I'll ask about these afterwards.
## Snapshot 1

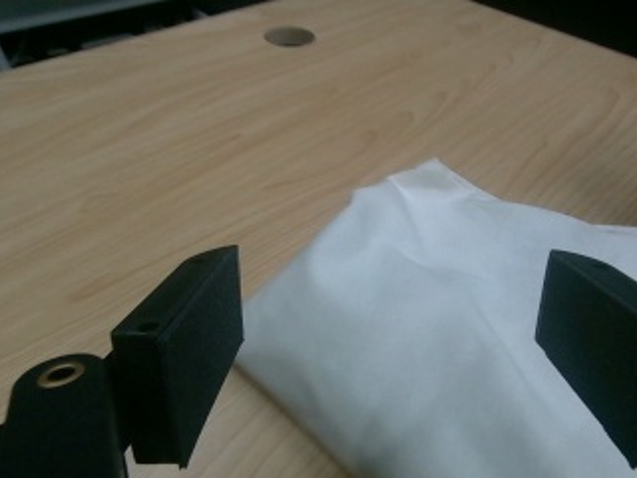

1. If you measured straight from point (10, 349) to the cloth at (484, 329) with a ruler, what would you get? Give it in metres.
0.196 m
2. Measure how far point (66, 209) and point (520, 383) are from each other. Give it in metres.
0.245 m
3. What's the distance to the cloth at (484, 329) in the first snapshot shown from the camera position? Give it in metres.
0.160 m
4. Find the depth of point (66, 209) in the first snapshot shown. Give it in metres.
0.251 m
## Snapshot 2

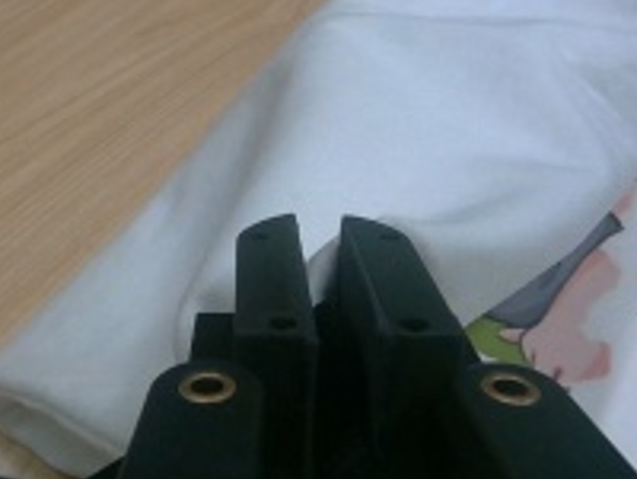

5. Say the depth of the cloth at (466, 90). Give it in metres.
0.172 m
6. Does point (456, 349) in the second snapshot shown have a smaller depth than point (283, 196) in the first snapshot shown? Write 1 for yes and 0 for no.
1
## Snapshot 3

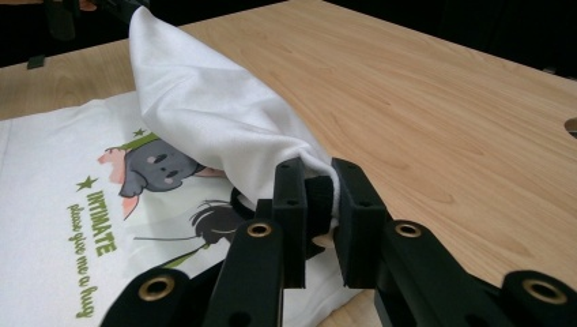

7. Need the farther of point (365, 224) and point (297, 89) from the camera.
point (297, 89)
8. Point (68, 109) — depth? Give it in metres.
0.328 m
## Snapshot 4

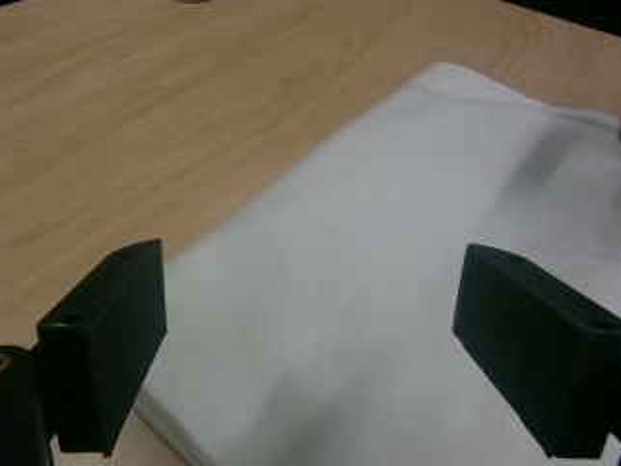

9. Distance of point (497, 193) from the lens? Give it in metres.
0.238 m
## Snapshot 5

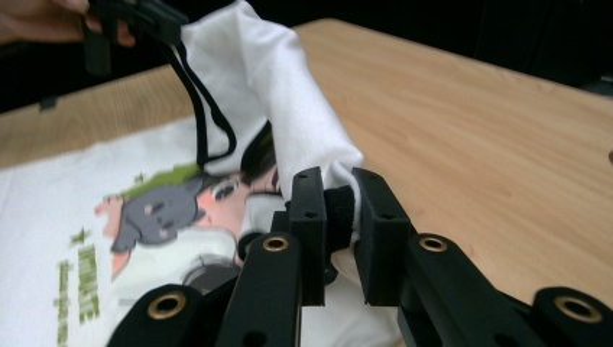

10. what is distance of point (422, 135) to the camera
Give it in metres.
0.295 m
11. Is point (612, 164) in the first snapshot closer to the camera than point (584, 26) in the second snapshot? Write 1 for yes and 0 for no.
0
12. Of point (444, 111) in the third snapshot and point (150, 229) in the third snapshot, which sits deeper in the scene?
point (444, 111) in the third snapshot
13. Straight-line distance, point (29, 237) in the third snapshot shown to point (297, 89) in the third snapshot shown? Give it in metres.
0.270 m
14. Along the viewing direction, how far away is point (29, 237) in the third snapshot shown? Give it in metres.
0.203 m
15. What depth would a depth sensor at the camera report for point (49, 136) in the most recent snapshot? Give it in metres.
0.383 m
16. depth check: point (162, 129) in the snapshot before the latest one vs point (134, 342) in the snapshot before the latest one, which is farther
point (162, 129) in the snapshot before the latest one
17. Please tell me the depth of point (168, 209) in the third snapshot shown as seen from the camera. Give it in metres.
0.213 m
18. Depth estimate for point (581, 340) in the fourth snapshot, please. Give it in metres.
0.070 m
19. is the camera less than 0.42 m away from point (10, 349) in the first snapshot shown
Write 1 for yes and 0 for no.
1
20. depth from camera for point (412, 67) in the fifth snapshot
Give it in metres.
0.414 m
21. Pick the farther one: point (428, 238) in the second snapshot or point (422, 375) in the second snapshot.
point (428, 238) in the second snapshot
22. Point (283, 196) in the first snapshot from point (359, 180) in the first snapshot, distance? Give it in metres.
0.050 m
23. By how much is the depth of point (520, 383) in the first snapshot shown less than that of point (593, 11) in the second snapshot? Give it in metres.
0.058 m
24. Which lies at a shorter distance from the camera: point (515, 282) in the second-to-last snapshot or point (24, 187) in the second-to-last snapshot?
point (515, 282) in the second-to-last snapshot
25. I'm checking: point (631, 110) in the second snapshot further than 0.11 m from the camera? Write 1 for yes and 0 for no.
1
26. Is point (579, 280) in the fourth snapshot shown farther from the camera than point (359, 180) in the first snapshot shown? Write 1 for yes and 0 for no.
0
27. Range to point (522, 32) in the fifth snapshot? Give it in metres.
1.217 m
